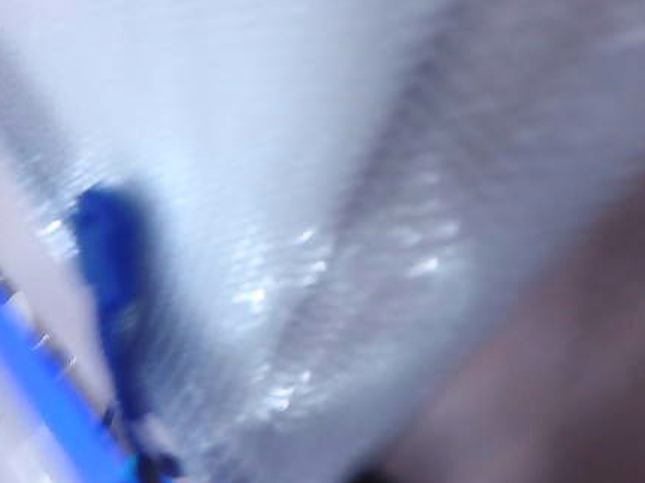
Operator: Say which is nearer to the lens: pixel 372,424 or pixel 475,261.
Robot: Of pixel 372,424 and pixel 475,261, the shallower in depth is pixel 475,261.
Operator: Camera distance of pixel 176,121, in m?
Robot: Pixel 176,121 is at a depth of 0.10 m.
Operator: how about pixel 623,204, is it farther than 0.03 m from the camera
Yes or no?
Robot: Yes.
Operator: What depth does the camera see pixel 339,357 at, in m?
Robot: The range from the camera to pixel 339,357 is 0.10 m.
